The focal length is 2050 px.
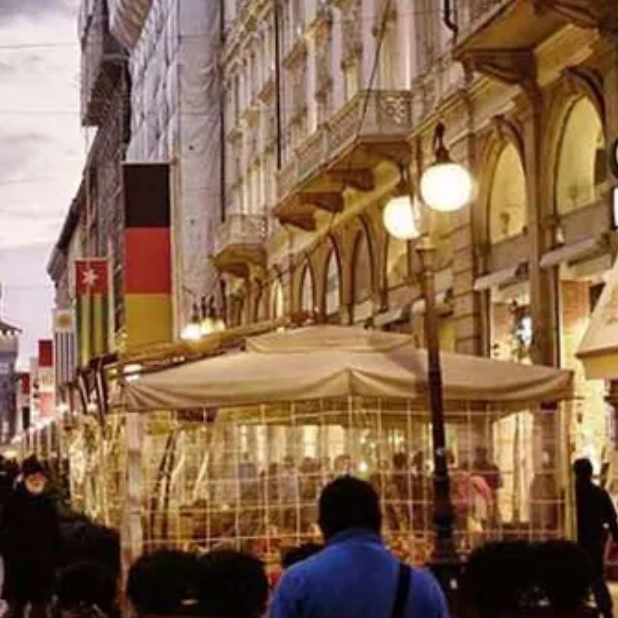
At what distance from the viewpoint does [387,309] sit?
134 ft

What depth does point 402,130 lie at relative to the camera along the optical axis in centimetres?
3775

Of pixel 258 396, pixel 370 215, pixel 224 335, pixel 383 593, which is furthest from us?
pixel 370 215

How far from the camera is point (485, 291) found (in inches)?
1332

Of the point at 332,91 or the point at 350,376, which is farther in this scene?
the point at 332,91

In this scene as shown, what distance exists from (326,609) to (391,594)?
0.20 metres

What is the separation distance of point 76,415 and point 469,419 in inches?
641

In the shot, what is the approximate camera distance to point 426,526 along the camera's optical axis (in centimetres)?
2060

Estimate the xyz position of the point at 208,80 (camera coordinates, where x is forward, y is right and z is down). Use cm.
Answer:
(6383, -314, -712)

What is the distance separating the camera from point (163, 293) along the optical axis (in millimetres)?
50813

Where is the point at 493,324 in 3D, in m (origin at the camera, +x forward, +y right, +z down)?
(33.82, 3.02, 0.26)

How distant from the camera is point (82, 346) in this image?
5879 cm

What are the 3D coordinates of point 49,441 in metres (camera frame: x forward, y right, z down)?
(63.62, -8.04, 4.09)

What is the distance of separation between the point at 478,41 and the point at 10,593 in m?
13.7

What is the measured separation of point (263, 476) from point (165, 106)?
167 feet

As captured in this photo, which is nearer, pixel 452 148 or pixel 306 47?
pixel 452 148

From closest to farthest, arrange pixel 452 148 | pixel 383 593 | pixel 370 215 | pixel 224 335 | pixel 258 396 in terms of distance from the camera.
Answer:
1. pixel 383 593
2. pixel 258 396
3. pixel 224 335
4. pixel 452 148
5. pixel 370 215

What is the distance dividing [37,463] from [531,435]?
16.1 ft

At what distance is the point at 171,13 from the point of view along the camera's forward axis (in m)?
68.5

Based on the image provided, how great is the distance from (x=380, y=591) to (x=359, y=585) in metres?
0.06

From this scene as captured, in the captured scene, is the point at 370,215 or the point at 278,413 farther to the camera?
the point at 370,215

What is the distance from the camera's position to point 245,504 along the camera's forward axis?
20.3 metres

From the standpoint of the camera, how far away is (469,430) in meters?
21.6
